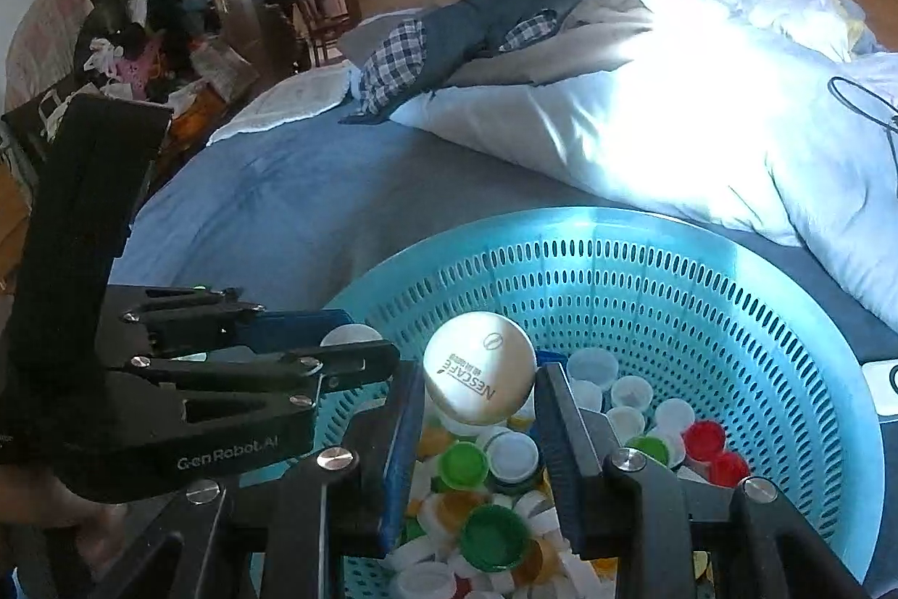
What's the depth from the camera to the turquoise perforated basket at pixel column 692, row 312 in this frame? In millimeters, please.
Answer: The turquoise perforated basket at pixel column 692, row 312 is at a depth of 302 mm.
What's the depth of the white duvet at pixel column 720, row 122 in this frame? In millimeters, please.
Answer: The white duvet at pixel column 720, row 122 is at a depth of 483 mm.
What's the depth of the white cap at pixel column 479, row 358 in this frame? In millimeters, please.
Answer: The white cap at pixel column 479, row 358 is at a depth of 121 mm.
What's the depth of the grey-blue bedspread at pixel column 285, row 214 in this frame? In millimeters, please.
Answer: The grey-blue bedspread at pixel column 285, row 214 is at a depth of 633 mm.
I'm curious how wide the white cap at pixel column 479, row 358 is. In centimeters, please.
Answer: The white cap at pixel column 479, row 358 measures 3.1 cm across.
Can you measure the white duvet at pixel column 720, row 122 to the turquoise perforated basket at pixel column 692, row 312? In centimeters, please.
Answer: The estimated distance from the turquoise perforated basket at pixel column 692, row 312 to the white duvet at pixel column 720, row 122 is 31.7 cm.
